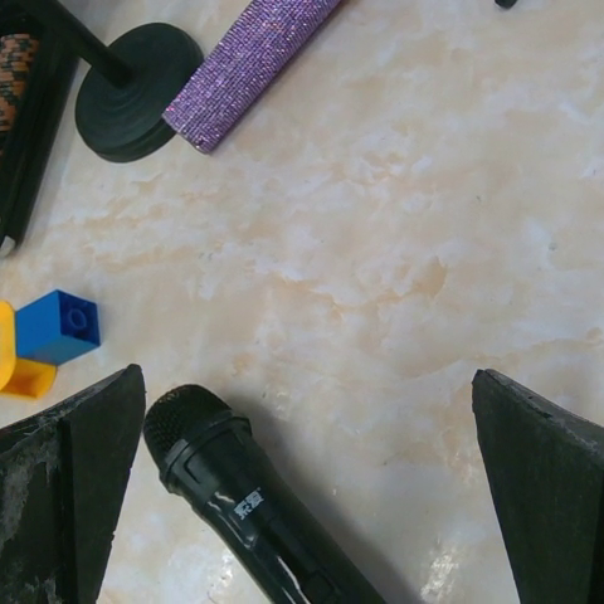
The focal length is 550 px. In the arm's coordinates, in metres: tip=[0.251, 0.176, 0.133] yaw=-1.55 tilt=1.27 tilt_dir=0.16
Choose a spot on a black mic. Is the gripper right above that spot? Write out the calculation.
Black mic: pixel (217, 471)
Going straight down, the gripper lands at: (418, 437)
Gap right in the picture: about -0.081 m
Gap up in the picture: about -0.016 m
Picture right, in the arm's axes = (cos(yaw), sin(yaw)) = (cos(-1.55), sin(-1.55)) = (0.021, -1.000)
Picture up, in the arm's axes = (-sin(yaw), cos(yaw)) = (1.000, 0.021)
Move = gap right * picture right + gap up * picture up = -0.081 * (0.021, -1.000) + (-0.016) * (1.000, 0.021) = (-0.018, 0.081) m
Goal = tip + move = (0.251, 0.176) + (-0.018, 0.081) = (0.233, 0.257) m
Distance to move = sqrt((-0.018)^2 + 0.081^2) = 0.083 m
Lined up (within 0.02 m)? 0.083 >= 0.02, so no
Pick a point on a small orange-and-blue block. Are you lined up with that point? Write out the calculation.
Small orange-and-blue block: pixel (57, 324)
Going straight down, the gripper lands at: (418, 437)
Gap right in the picture: about -0.208 m
Gap up in the picture: about 0.073 m
Picture right, in the arm's axes = (cos(yaw), sin(yaw)) = (cos(-1.55), sin(-1.55)) = (0.021, -1.000)
Picture up, in the arm's axes = (-sin(yaw), cos(yaw)) = (1.000, 0.021)
Move = gap right * picture right + gap up * picture up = -0.208 * (0.021, -1.000) + 0.073 * (1.000, 0.021) = (0.069, 0.210) m
Goal = tip + move = (0.251, 0.176) + (0.069, 0.210) = (0.320, 0.386) m
Distance to move = sqrt(0.069^2 + 0.210^2) = 0.221 m
Lined up (within 0.02 m)? 0.221 >= 0.02, so no
